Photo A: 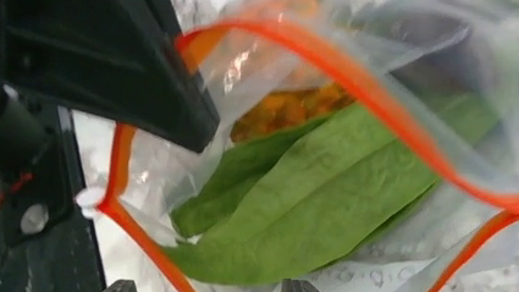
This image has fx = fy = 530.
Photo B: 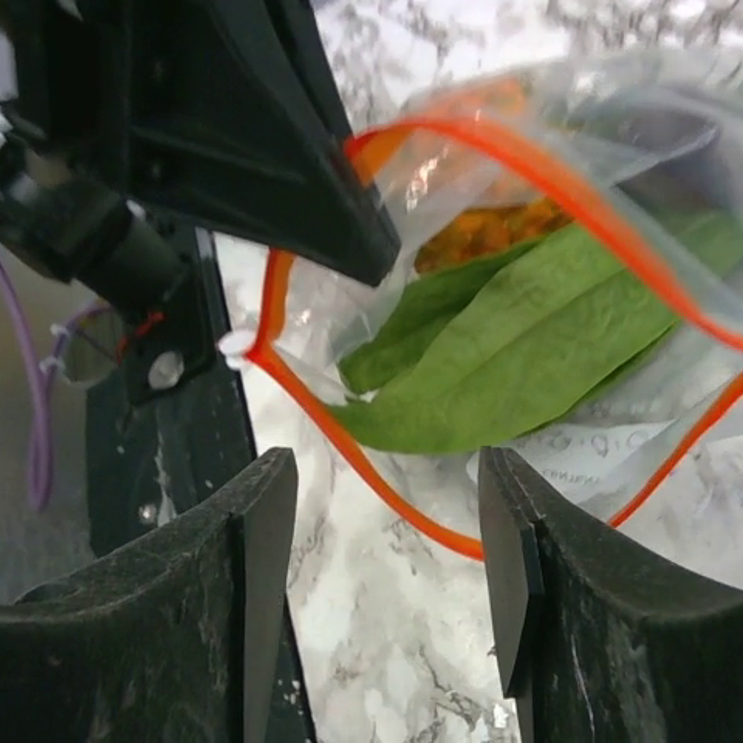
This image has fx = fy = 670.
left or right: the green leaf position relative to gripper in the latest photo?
Right.
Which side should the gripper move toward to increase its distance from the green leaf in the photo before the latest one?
Left.
